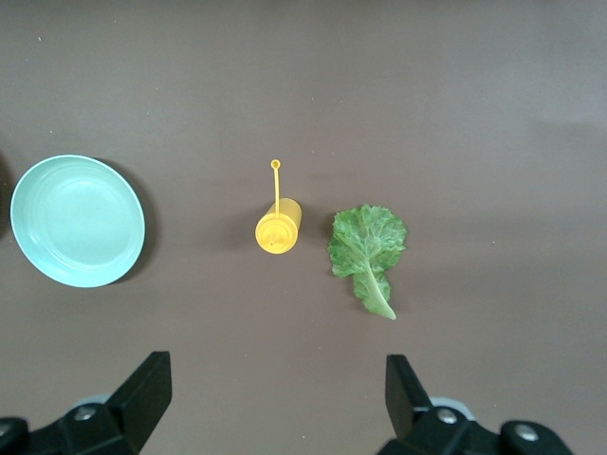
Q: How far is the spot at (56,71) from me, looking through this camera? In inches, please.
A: About 20.4in
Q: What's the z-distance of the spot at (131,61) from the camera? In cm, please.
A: About 51.3cm
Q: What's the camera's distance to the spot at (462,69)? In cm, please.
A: About 50.3cm
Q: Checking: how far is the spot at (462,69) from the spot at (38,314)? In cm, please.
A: About 75.1cm
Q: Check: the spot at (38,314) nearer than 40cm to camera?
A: No
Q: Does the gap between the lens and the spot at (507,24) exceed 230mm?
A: Yes
